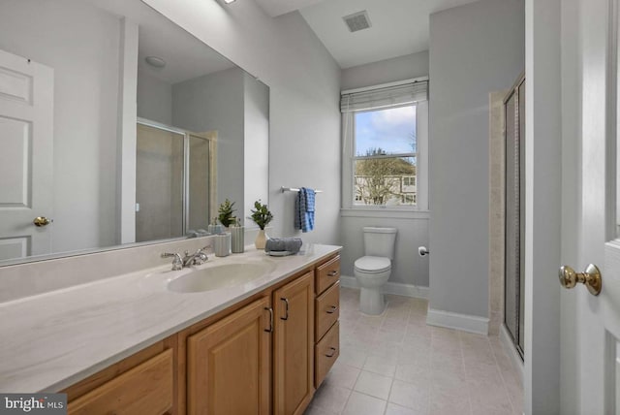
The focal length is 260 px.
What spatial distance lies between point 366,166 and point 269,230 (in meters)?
1.78

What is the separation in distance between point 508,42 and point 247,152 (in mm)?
2313

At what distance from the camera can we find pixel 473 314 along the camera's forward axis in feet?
7.44

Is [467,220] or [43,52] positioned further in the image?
[467,220]

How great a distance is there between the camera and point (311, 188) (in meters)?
2.62

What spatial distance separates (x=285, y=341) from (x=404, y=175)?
8.28 ft

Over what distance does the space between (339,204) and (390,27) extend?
1920 mm

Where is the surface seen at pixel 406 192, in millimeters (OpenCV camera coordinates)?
(1135, -177, 3098)

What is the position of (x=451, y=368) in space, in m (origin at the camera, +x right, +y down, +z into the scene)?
(0.95, 1.08, 1.75)

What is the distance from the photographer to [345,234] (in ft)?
11.0

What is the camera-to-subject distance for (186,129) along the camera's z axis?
1.38m

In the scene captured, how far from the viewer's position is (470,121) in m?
2.26

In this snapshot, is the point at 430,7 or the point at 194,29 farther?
the point at 430,7

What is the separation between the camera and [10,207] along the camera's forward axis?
80 centimetres

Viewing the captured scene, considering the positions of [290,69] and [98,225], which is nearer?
[98,225]

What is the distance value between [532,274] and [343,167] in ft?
8.16

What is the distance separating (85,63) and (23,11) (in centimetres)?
18

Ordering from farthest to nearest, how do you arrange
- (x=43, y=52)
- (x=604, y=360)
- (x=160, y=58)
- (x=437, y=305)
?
(x=437, y=305), (x=160, y=58), (x=43, y=52), (x=604, y=360)

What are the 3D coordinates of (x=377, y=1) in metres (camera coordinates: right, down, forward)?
(0.57, -1.74, 2.22)

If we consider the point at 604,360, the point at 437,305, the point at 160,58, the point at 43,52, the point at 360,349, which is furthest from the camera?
the point at 437,305

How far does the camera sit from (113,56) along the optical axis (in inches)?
41.9

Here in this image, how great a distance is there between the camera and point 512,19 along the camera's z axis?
7.09 ft

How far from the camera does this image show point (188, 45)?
1.37 meters
